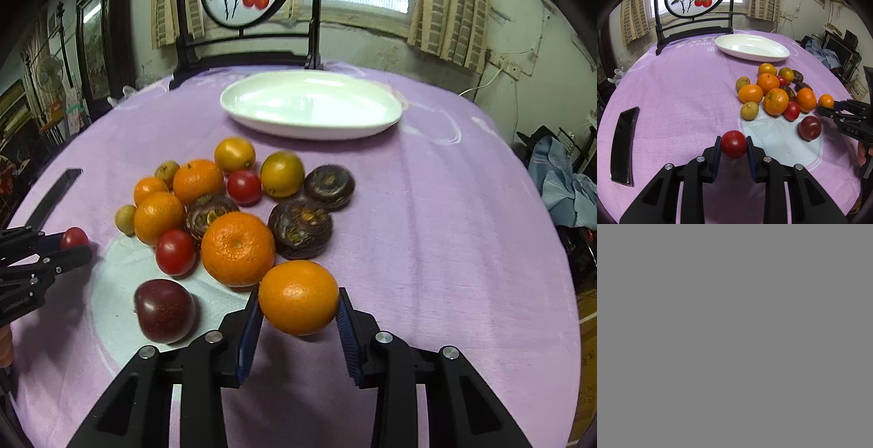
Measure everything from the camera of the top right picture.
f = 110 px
The front-to-back separation from the surface at (705, 125) back to the surface at (652, 77) is 0.064 meters.
The front-to-back separation from the red cherry tomato near (733, 144) back to the dark wooden chair near (693, 31) is 0.261 meters.
The front-to-back separation from the surface at (805, 151) back to the surface at (797, 60) is 0.182 meters.
The front-to-back separation from the surface at (755, 97) back to the surface at (695, 30) is 0.200 meters.
Along the camera's viewing axis, the surface at (788, 100) is 0.149 meters out.
distance from the surface at (788, 100) to the dark wooden chair near (693, 31) is roughly 0.499 meters
From the surface at (695, 30) to the red cherry tomato near (733, 144) it is 0.522 meters.
